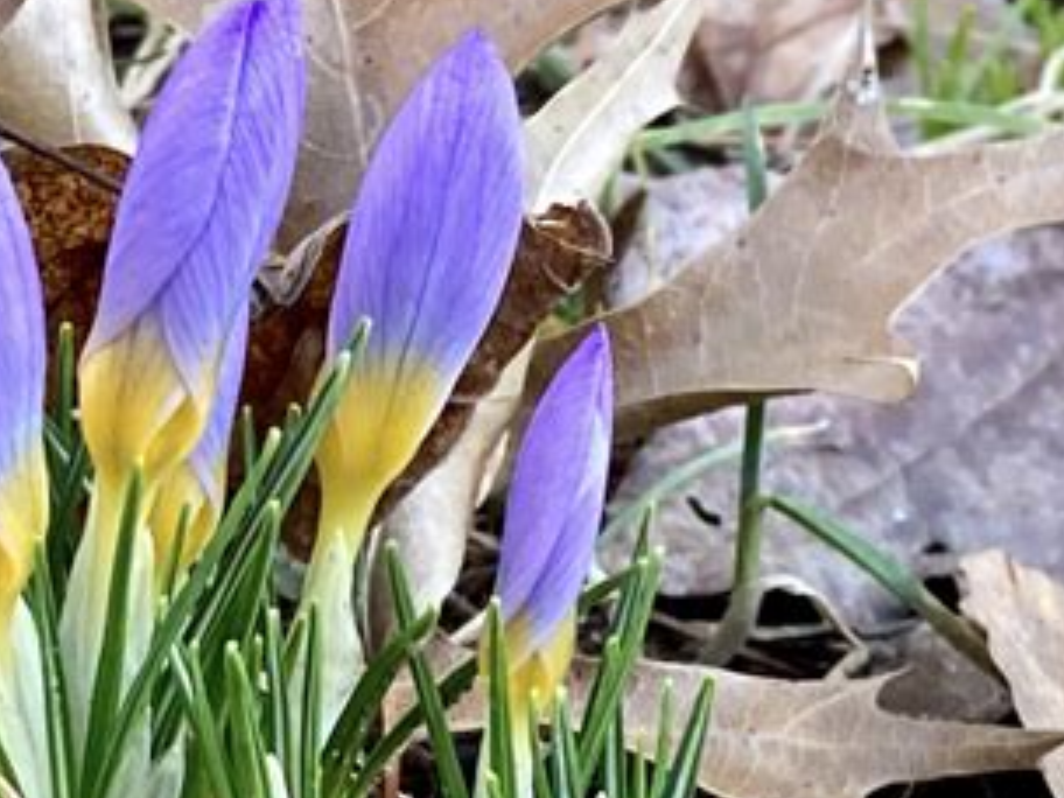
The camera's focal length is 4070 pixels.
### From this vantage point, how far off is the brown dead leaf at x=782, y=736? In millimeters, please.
349 mm

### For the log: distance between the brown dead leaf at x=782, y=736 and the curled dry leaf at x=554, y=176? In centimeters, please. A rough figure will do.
6 cm

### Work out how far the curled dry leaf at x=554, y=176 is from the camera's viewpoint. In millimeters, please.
370 mm

